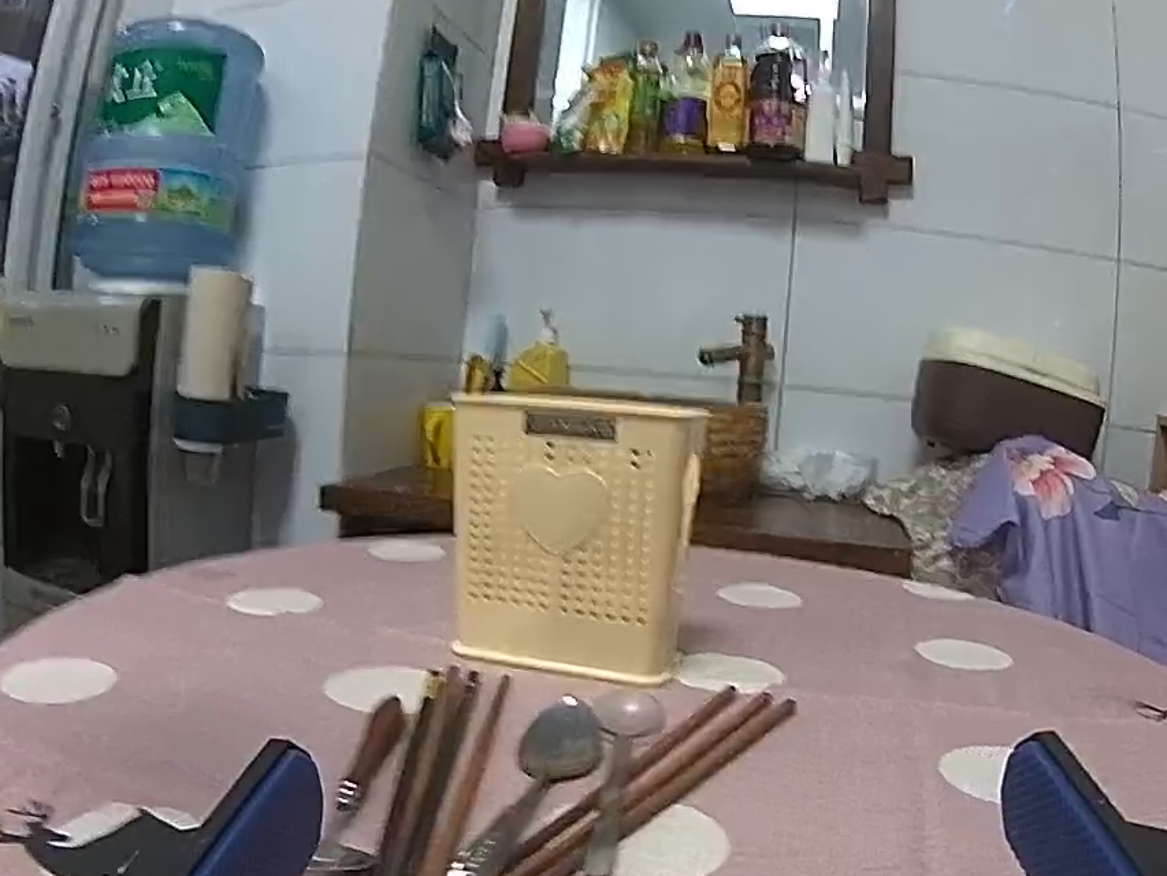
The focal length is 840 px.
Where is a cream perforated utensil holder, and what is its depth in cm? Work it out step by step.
Location: (573, 530)
Edges: (453, 519), (686, 550)
Size in the image = √((686 − 453)² + (550 − 519)²) = 235 px
Real size ≈ 13.7 cm
Depth = focal length × real size / size in the image = 840 × 13.7 / 235 = 49.0 cm
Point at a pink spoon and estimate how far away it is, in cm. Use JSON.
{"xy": [613, 782], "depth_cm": 33.6}
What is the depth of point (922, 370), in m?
1.26
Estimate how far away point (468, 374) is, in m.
1.47
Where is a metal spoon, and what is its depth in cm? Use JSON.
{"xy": [560, 739], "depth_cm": 35.6}
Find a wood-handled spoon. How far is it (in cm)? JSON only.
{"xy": [356, 793], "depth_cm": 30.5}
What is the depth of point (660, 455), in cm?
44.9
